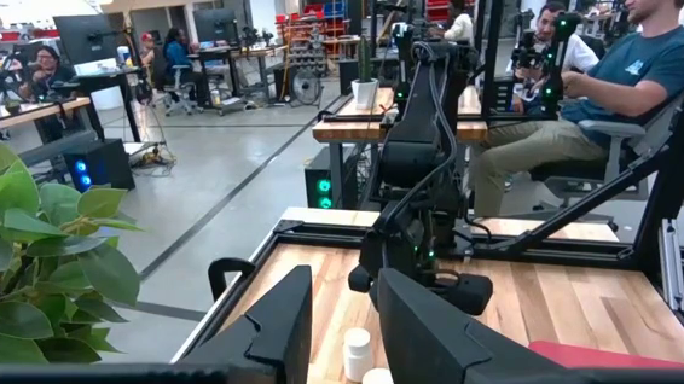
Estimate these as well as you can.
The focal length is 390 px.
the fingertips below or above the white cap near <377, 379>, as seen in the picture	Above.
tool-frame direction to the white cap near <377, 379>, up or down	Down.
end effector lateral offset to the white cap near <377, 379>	6.7 cm to the right.
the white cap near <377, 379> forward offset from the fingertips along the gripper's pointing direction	29.0 cm.
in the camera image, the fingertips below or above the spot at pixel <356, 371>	Above.
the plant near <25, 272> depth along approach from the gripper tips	8.5 cm.
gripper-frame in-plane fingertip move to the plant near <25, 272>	16.2 cm to the left / 4.0 cm down.
